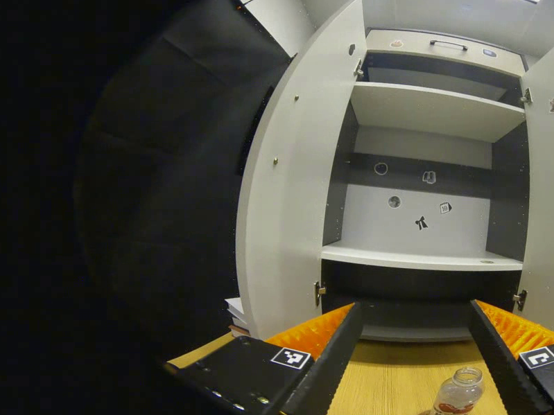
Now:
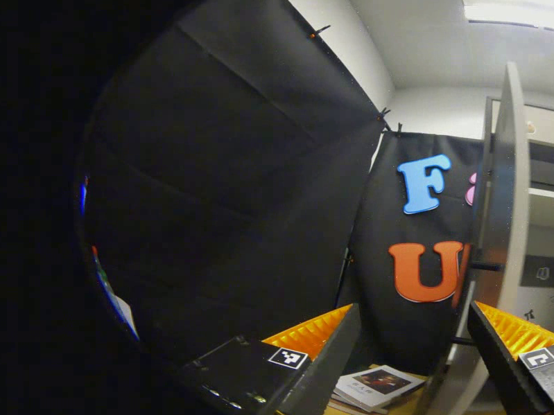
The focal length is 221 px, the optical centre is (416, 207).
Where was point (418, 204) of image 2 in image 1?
hidden
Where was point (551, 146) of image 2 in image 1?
[420, 57]
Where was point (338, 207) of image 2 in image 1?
[246, 141]
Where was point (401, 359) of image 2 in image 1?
hidden
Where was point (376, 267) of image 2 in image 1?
hidden
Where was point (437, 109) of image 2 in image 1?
hidden
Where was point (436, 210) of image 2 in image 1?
hidden
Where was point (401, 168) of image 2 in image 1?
hidden
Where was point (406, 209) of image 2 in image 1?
hidden
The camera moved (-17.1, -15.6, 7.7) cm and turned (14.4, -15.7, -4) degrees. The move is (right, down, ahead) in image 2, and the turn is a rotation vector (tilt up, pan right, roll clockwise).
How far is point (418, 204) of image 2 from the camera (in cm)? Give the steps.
Same point in image 1: hidden, so can't triangulate
Depth by eye ≈ 91.4 cm
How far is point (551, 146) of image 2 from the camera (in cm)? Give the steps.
Same point in image 1: (420, 57)
Lens distortion: too large to triangulate
Depth by eye ≈ 49.0 cm
